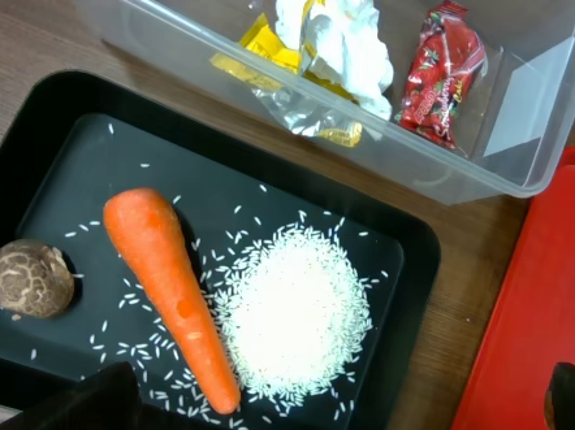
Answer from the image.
Input: Dragging the carrot at (x=139, y=215) to the left in the image: toward the centre or away from the centre?
Output: Away from the centre.
Input: Which should a helper touch first if told to work through the objects from right to left in this photo, the carrot at (x=139, y=215) or the white tissue at (x=353, y=64)?
Output: The white tissue.
Input: To push the white tissue at (x=353, y=64) away from the red wrapper at (x=448, y=60), which side of the white tissue at (x=353, y=64) does my hand go on, left or right, from the camera's view?
Output: Right.
Input: Swinging the camera to the right, is the red wrapper at (x=448, y=60) lost from view earlier or later than the middle of the current shot?
Output: Later.
